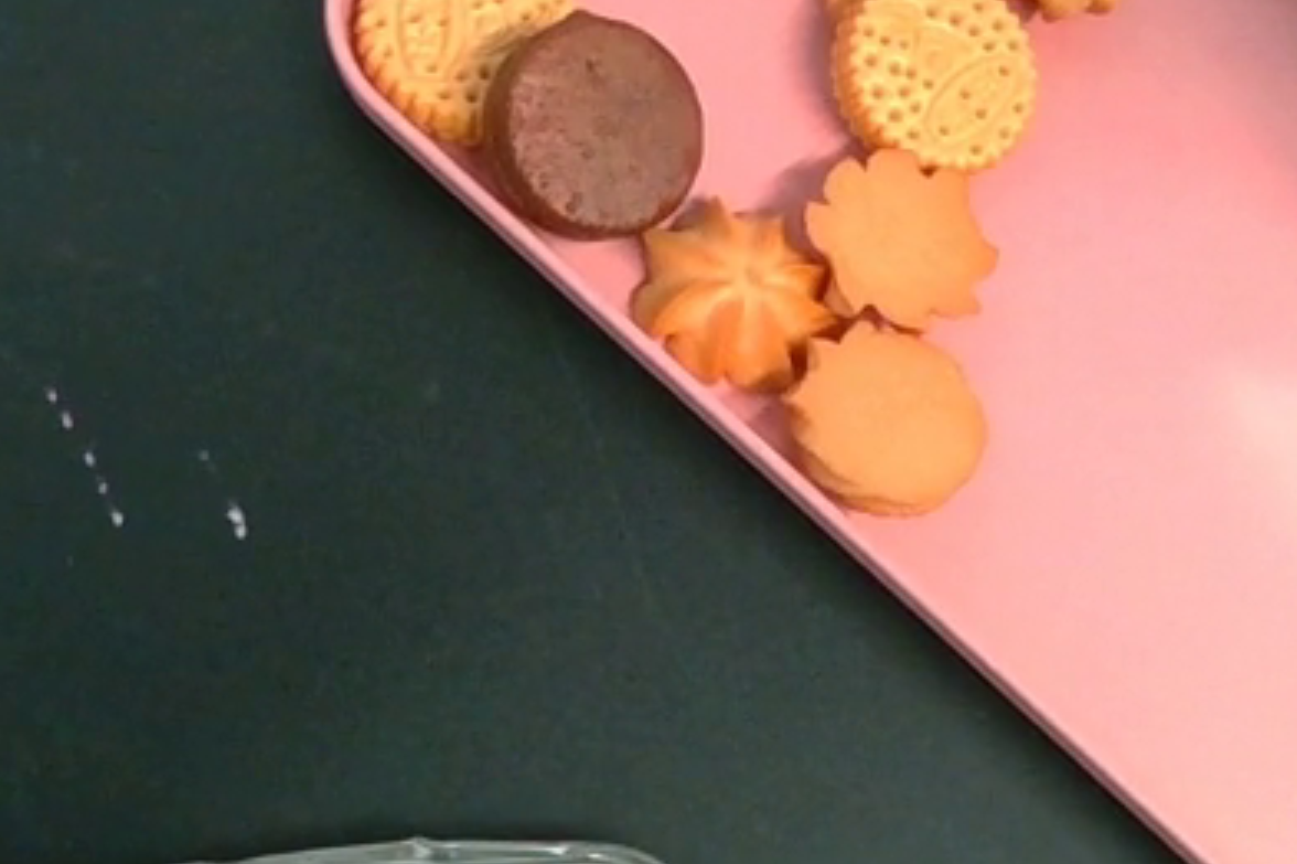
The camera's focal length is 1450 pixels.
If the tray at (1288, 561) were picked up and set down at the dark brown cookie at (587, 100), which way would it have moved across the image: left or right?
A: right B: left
B
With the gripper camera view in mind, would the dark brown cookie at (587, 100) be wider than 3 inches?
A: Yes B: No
B
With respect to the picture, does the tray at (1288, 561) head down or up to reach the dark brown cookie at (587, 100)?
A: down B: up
B
